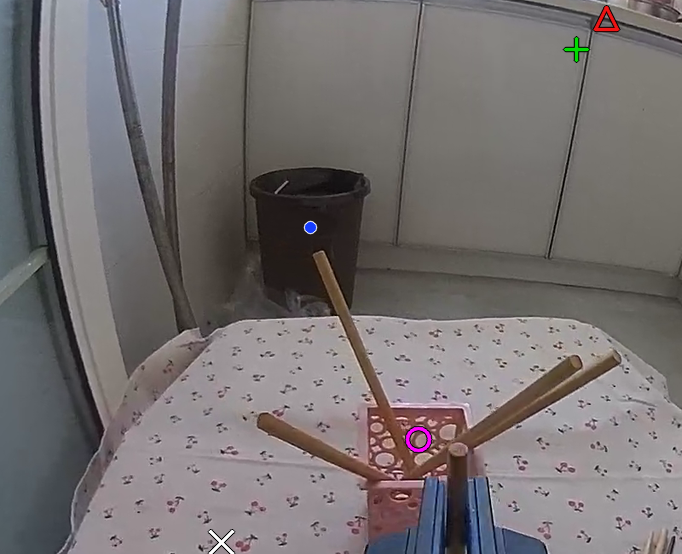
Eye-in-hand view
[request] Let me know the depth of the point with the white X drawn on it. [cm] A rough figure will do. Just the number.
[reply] 36
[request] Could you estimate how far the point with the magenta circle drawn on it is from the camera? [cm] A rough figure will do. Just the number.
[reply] 35
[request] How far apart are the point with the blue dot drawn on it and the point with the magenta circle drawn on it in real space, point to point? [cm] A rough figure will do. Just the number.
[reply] 76
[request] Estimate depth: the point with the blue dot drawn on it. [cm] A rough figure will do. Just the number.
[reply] 107
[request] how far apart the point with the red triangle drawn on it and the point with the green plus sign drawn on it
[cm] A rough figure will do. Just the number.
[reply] 11
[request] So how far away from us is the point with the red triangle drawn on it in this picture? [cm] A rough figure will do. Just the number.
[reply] 103
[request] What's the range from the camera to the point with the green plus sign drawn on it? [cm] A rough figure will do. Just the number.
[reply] 109
